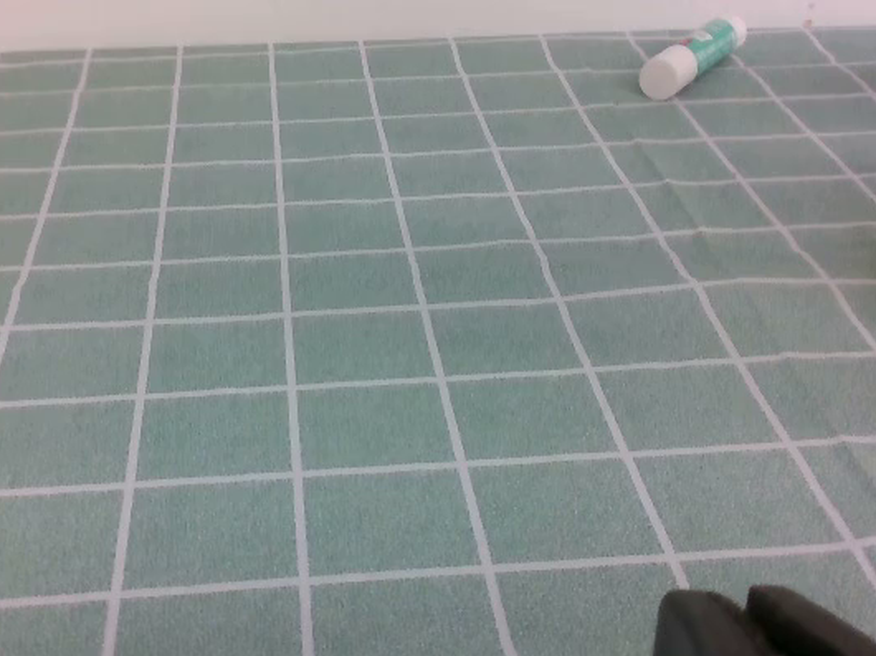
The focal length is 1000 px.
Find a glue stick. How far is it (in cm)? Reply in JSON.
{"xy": [691, 57], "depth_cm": 49.2}
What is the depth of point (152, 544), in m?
0.267
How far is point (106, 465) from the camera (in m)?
0.291
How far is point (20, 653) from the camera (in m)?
0.240
